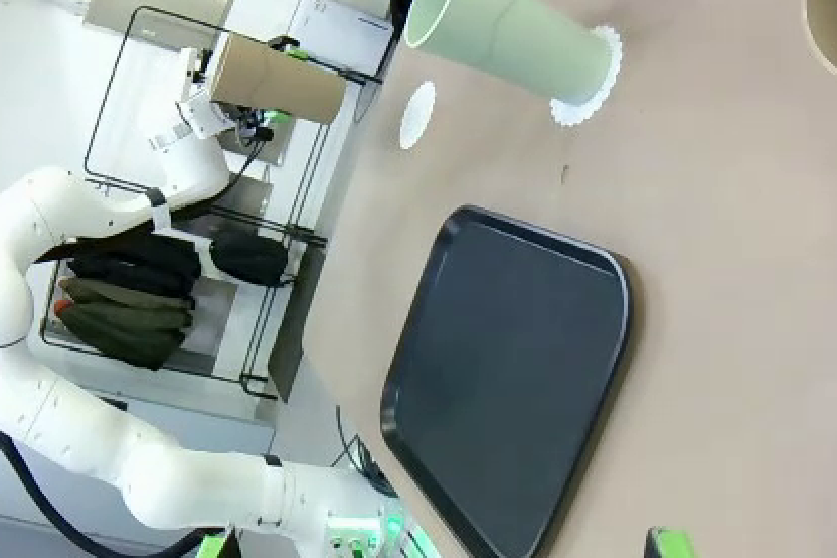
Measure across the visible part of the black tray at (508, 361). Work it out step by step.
True size ~ 26.5 cm
Edges: (448, 527), (551, 234)
Size in pixels = sqrt((551 - 448)**2 + (527 - 234)**2) = 311 px
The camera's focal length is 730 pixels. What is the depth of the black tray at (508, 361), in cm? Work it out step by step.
Depth = focal length * true size / size in pixels = 730 * 26.5 / 311 = 62.2 cm
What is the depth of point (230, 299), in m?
4.423
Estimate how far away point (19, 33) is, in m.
3.464
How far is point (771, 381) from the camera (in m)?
0.373
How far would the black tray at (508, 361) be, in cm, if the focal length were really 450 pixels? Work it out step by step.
Depth = focal length * true size / size in pixels = 450 * 26.5 / 311 = 38.3 cm
